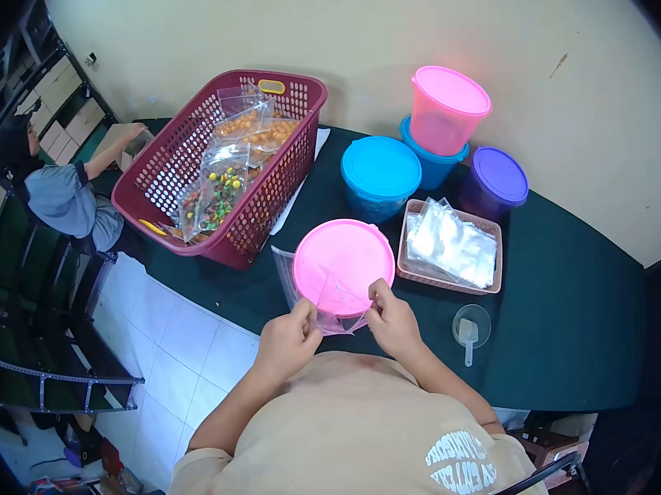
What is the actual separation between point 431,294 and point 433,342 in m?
0.147

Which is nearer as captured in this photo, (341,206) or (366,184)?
(366,184)

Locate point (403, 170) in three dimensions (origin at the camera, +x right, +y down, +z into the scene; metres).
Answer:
(0.189, -0.200, 0.619)

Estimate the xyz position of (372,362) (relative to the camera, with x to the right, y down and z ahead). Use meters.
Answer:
(0.074, 0.204, 0.410)

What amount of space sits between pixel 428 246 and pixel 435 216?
0.090m

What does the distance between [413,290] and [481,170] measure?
1.390 feet

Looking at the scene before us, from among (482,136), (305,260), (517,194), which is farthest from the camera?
(482,136)

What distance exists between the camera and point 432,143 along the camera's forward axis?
63.3cm

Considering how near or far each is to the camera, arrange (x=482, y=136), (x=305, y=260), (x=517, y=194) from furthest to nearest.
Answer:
(x=482, y=136) > (x=517, y=194) > (x=305, y=260)

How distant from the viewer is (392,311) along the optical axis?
0.355 m

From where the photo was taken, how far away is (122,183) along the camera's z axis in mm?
494

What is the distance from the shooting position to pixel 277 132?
0.667m

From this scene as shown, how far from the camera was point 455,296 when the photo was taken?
678 mm

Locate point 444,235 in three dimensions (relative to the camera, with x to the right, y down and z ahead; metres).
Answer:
(0.327, -0.034, 0.674)

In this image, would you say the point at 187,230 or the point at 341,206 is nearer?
the point at 187,230

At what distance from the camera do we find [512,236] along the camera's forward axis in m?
0.681

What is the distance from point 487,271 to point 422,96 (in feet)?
1.698

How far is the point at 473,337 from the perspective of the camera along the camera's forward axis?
58.2 centimetres

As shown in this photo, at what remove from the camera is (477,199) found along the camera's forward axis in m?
0.743

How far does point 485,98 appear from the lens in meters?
0.471

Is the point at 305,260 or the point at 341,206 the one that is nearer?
the point at 305,260

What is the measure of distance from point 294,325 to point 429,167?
700 millimetres

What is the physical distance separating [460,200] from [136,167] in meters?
1.021
